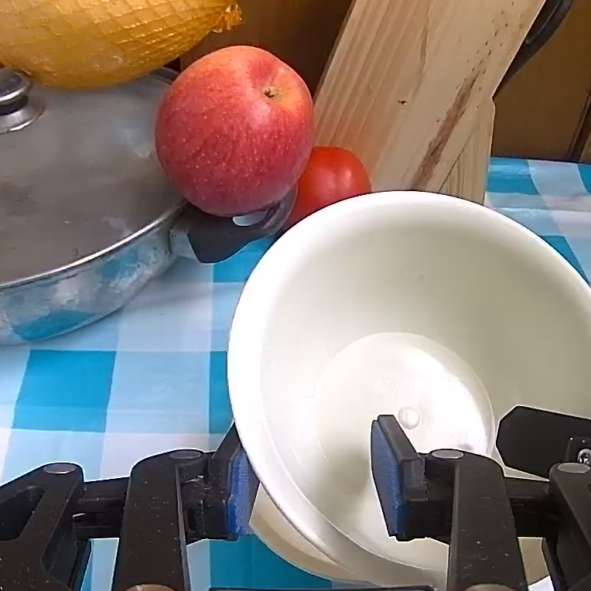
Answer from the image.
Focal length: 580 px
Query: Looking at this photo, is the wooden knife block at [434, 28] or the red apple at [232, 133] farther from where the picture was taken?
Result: The wooden knife block.
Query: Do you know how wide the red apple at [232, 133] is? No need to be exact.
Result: About 0.08 m.
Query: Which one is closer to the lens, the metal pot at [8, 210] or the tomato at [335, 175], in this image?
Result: The metal pot.
